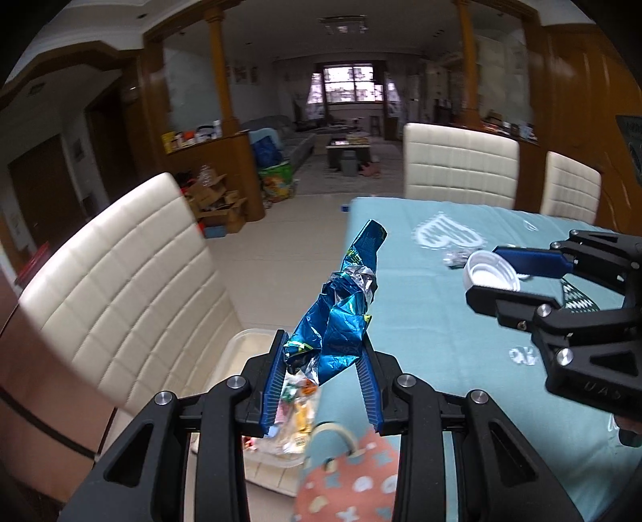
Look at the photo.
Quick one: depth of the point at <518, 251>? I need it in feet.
0.4ft.
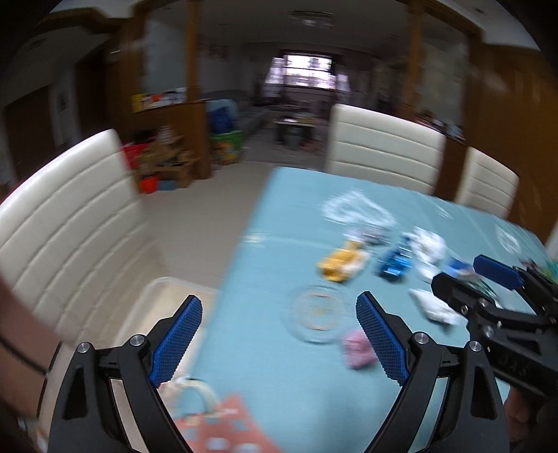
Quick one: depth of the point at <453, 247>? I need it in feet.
1.2ft.
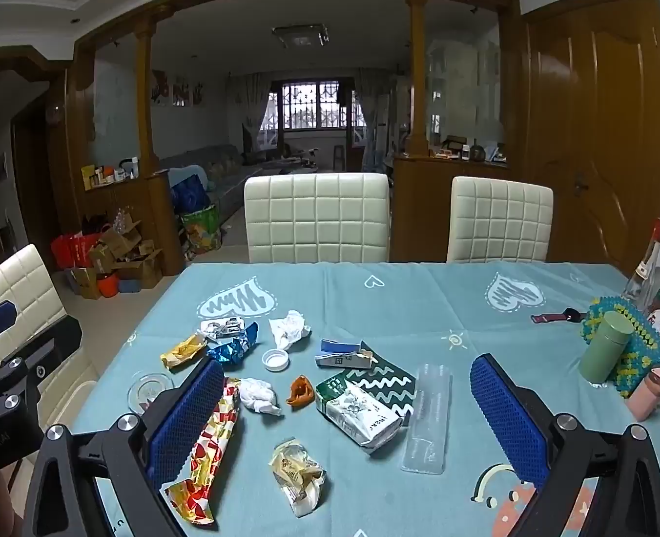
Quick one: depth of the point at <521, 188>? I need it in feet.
2.6ft.
